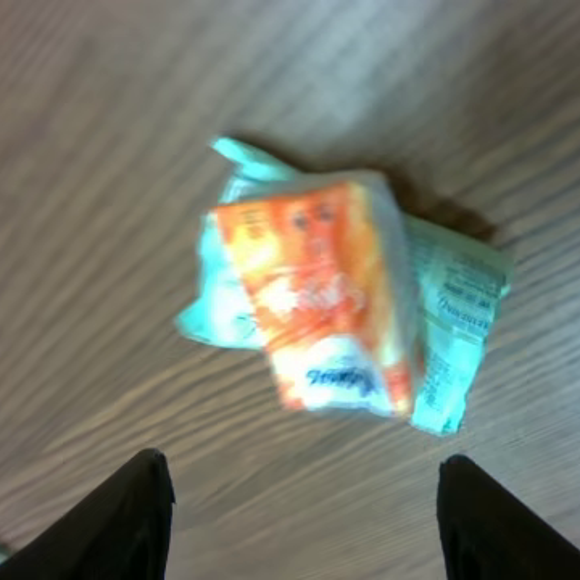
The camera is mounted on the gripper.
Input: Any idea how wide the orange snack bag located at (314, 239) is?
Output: Close to 50 millimeters.
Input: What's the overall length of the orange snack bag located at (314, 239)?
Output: It's 77 millimeters long.
